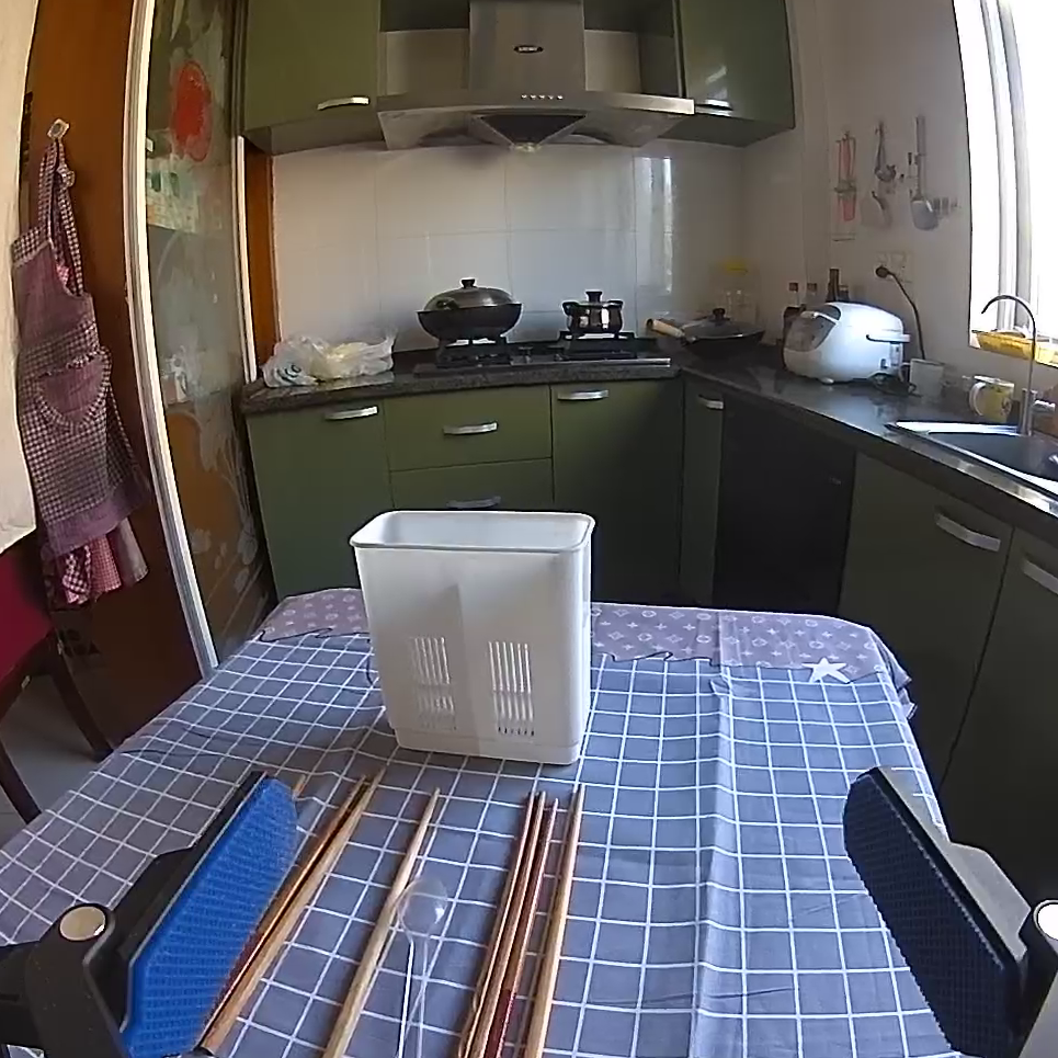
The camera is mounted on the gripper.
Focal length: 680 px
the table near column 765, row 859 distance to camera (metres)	0.35
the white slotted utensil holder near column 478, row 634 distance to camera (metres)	0.40
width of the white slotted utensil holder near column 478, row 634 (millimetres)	140
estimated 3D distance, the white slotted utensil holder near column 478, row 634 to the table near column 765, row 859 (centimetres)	22
